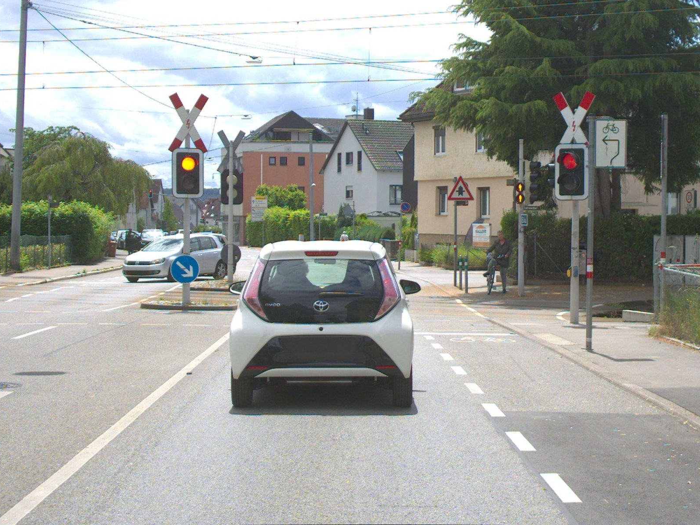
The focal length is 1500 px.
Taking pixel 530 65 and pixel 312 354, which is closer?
pixel 312 354

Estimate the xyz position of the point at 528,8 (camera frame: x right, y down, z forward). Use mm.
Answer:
(4754, -6721, 39865)

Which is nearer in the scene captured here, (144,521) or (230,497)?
(144,521)

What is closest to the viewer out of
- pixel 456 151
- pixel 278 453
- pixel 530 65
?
pixel 278 453

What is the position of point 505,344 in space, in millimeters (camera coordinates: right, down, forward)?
(2246, 1183, 21638)

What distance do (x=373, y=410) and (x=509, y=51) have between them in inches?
1155

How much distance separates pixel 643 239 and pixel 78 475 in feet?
109

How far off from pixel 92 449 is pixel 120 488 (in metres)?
1.87

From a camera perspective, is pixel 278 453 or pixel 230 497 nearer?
pixel 230 497

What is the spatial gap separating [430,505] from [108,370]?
878 centimetres

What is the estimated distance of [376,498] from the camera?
28.5ft

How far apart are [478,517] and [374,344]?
4571 millimetres

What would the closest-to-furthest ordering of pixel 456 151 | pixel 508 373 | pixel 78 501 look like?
pixel 78 501, pixel 508 373, pixel 456 151

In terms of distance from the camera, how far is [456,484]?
30.1 feet

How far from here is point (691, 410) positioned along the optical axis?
13143 millimetres

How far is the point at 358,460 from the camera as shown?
10.1 meters

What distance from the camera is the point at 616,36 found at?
3959 cm

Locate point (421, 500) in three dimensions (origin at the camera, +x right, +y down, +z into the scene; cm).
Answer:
(41, 136, 866)

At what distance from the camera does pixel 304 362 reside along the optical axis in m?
12.6

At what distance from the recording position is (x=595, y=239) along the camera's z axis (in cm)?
4144

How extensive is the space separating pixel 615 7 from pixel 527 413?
95.1 feet

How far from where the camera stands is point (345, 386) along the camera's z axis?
1292 cm

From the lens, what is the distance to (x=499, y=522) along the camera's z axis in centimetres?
802
